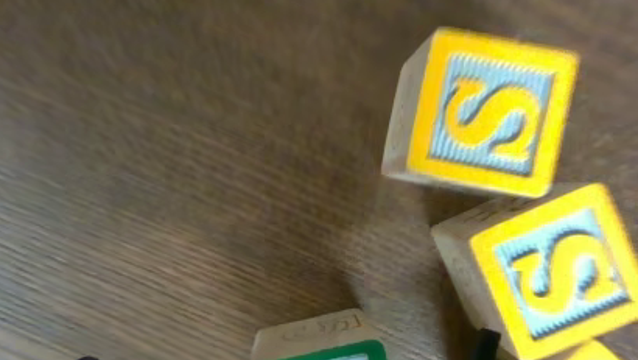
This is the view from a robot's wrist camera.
depth to the spot at pixel (198, 88)	140 mm
the spot at pixel (31, 30) observed depth	138 mm
true distance the spot at pixel (277, 261) to the spot at pixel (217, 359)	33 mm
foreground pick, the spot at pixel (508, 335) vs the spot at pixel (277, 261)	the spot at pixel (508, 335)
real distance the spot at pixel (251, 201) to the spot at pixel (198, 88)	35 mm
lens-to-spot at pixel (11, 259) distance	135 mm
the spot at pixel (251, 201) distance from lens	140 mm
the spot at pixel (217, 359) depth (from camera)	138 mm
